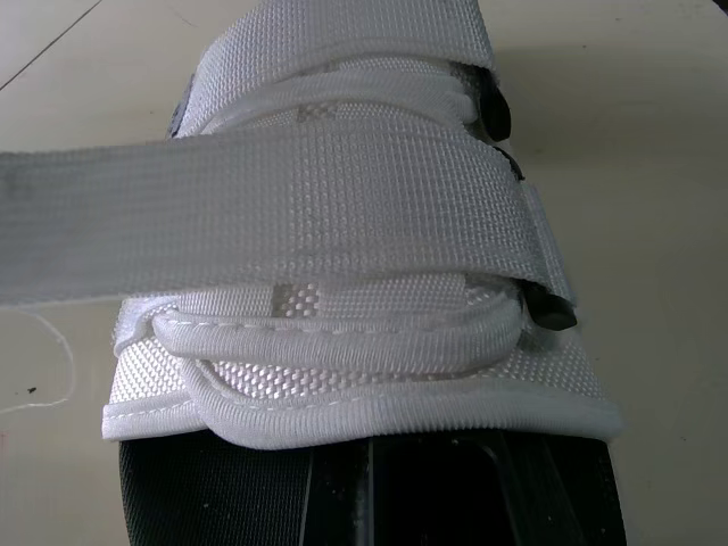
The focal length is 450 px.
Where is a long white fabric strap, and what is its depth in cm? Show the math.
Location: (327, 198)
Opposite edges: (270, 127), (275, 281)
Apparent size = √((275 − 270)² + (281 − 127)²) = 154 px
Physical size ≈ 2.2 cm
Depth = focal length × physical size ÷ apparent size = 450 × 2.2 ÷ 154 = 6.4 cm
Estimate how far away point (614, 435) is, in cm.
7.0
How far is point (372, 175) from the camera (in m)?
0.06
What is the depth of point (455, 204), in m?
0.07
